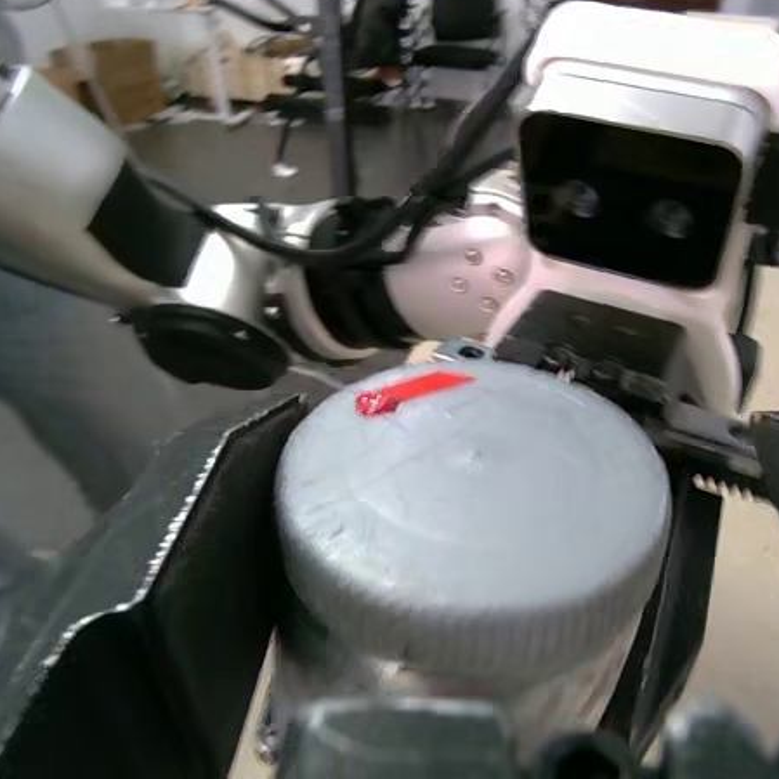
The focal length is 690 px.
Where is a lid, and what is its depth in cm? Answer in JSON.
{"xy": [476, 531], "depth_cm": 7.4}
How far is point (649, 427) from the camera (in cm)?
12.8
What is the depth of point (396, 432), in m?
0.09
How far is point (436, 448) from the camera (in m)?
0.08
